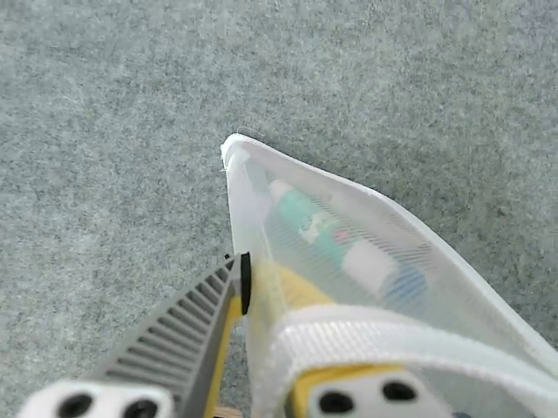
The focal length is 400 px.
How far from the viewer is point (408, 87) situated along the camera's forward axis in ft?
0.949

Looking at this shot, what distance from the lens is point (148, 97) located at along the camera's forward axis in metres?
0.262

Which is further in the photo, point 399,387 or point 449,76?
point 449,76

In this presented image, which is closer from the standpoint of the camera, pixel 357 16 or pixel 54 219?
pixel 54 219

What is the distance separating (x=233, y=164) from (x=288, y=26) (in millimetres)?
105

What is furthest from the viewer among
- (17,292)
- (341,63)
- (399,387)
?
(341,63)

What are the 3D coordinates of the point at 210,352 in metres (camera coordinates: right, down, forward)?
(-0.013, 0.033, 0.089)

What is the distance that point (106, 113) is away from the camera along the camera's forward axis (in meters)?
0.258

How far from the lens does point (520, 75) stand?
0.303 meters

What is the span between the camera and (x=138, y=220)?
26.1 centimetres

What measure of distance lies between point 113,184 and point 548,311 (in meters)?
0.336

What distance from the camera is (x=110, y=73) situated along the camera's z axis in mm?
258

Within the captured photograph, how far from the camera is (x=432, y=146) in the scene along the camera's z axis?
292 millimetres

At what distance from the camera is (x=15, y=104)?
0.250m

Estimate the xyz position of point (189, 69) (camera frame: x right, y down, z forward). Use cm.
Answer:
(-5.4, -9.1, 26.6)

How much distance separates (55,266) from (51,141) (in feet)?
0.259

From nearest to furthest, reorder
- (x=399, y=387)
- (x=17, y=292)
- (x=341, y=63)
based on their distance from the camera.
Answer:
(x=399, y=387) → (x=17, y=292) → (x=341, y=63)

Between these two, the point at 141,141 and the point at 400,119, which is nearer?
the point at 141,141

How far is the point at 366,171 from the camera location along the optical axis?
0.284 meters

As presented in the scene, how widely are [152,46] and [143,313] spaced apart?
176 mm

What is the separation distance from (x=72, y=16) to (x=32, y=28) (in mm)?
26

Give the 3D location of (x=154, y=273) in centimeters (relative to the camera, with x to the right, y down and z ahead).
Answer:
(-7.6, 4.5, 26.3)

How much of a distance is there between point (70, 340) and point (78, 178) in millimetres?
104
